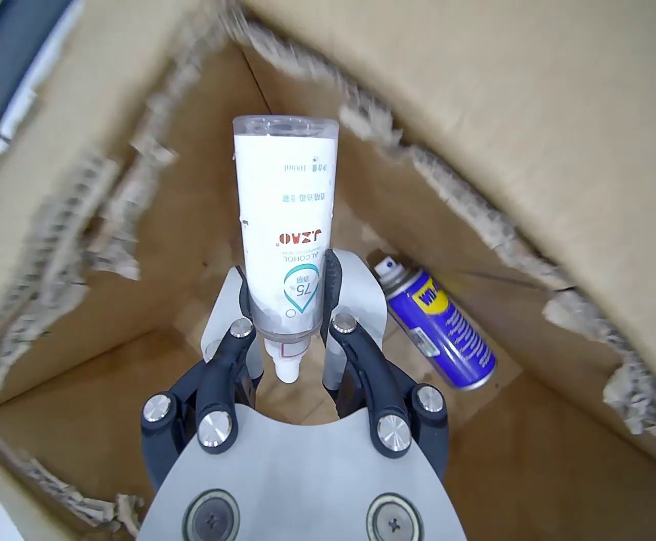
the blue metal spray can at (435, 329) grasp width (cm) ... 4
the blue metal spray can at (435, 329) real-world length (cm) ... 12
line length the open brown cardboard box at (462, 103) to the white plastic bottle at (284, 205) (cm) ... 6
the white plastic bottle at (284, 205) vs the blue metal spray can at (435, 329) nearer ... white plastic bottle
